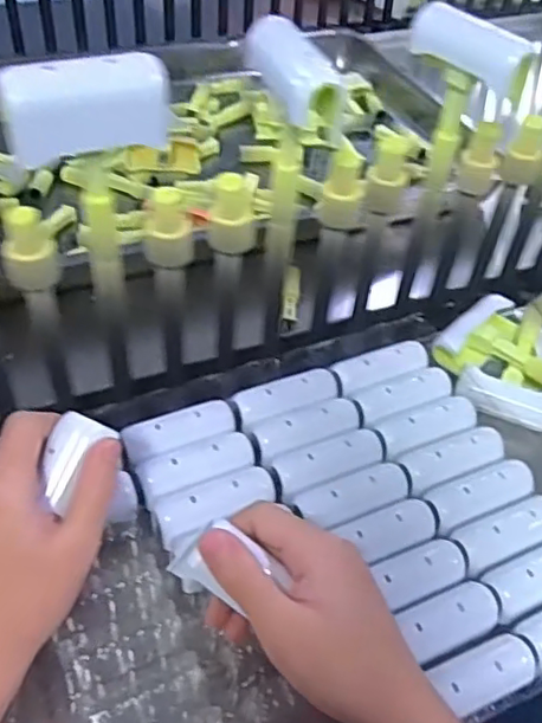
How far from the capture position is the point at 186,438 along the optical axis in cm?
48.0

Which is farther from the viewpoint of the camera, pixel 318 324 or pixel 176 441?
pixel 318 324

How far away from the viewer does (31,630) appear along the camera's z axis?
0.338 metres

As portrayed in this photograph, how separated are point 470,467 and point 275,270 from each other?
0.187 m

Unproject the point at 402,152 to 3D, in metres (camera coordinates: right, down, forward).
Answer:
(0.085, -0.134, 0.470)

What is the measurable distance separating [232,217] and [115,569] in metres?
0.219

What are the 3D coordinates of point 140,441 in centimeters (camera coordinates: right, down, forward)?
(-8.6, 5.3, 46.9)

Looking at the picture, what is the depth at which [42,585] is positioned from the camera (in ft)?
1.123

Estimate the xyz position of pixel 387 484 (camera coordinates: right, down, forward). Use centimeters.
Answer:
(7.6, 8.0, 45.7)

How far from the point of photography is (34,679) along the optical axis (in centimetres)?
37.7

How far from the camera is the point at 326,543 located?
352 millimetres

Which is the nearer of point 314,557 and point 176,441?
point 314,557

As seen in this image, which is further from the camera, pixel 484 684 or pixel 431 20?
pixel 431 20

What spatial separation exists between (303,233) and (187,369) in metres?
0.125

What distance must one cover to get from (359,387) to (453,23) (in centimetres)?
24.1

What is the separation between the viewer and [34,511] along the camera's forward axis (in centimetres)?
35.2

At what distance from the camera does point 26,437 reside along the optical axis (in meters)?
0.364

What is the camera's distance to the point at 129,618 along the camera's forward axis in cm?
39.4

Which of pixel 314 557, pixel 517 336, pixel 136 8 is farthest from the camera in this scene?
pixel 136 8

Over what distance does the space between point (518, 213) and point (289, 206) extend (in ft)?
0.727

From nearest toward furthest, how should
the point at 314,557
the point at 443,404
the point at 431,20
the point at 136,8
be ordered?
the point at 314,557
the point at 431,20
the point at 443,404
the point at 136,8

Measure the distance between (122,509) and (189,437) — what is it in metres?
0.071

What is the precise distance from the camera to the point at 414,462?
0.479 metres
